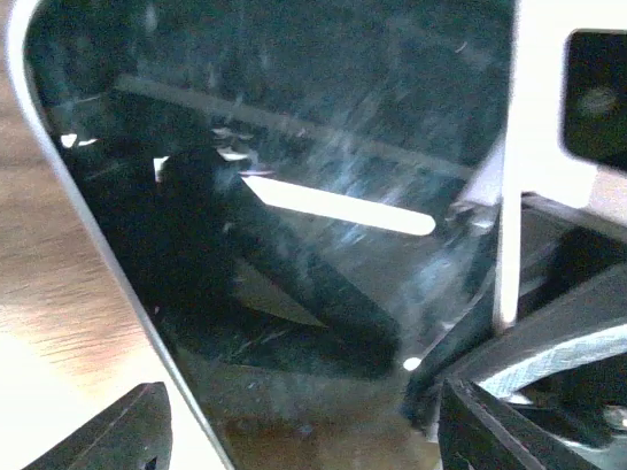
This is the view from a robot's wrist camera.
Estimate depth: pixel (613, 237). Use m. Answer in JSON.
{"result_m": 0.133}
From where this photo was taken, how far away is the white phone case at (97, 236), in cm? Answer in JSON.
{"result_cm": 13.9}
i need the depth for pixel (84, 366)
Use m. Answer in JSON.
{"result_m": 0.138}
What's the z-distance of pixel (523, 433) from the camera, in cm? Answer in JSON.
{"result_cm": 6.6}
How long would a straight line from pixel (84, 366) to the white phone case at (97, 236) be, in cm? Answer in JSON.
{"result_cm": 4.1}
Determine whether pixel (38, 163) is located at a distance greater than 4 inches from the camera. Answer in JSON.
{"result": true}
